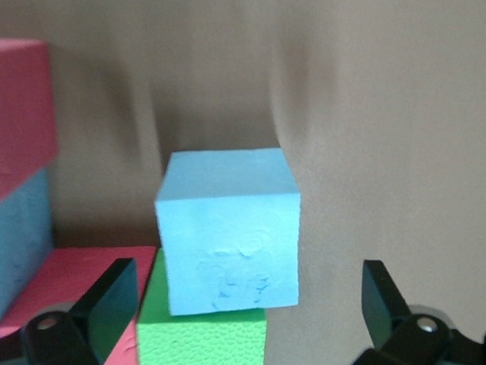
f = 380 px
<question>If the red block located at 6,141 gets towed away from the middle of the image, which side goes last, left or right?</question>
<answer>right</answer>
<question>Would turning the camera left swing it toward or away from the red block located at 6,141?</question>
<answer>toward</answer>
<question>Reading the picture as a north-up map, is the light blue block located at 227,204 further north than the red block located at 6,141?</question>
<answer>no</answer>
